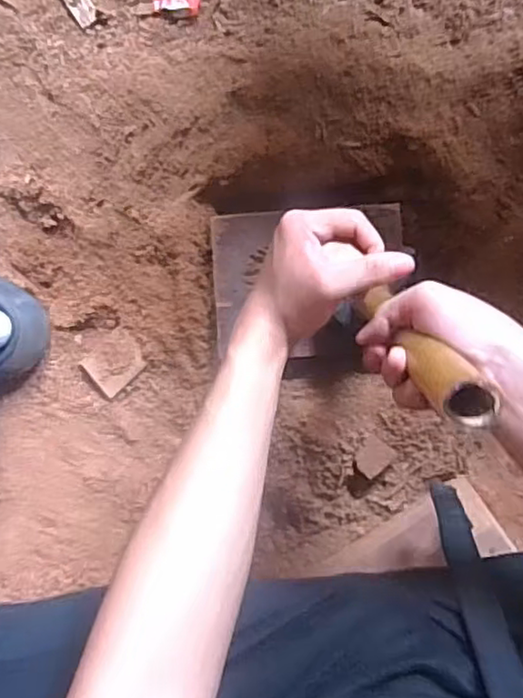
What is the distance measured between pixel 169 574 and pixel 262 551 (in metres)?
0.361

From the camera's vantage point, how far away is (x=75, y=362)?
0.666m

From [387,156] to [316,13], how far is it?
154mm

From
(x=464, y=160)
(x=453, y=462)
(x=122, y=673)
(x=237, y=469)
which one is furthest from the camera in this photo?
(x=453, y=462)

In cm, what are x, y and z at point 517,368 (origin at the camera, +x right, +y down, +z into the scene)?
(13.4, 0.9, 33.3)

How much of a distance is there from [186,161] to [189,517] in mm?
376

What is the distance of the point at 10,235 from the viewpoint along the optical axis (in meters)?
0.663

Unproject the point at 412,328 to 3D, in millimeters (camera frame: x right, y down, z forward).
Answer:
(90, -14, 379)

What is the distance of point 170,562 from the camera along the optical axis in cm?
32.7

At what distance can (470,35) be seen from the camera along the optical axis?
56.5 centimetres

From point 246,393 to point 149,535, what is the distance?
9.7cm

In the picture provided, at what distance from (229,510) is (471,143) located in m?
0.414

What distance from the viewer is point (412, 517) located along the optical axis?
64.3cm

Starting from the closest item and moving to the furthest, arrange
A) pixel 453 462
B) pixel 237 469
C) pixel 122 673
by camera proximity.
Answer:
pixel 122 673 < pixel 237 469 < pixel 453 462

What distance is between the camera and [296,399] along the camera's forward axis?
62.1 centimetres

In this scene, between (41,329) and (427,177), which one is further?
(41,329)

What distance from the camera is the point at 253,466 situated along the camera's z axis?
0.370 m

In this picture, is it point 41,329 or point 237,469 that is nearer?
point 237,469

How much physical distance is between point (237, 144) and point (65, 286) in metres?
0.238

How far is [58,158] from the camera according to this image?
2.087ft

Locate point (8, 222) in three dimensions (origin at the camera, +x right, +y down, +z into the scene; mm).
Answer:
(-273, -138, 661)

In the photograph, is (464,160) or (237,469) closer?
(237,469)

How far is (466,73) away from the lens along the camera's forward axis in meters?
0.563
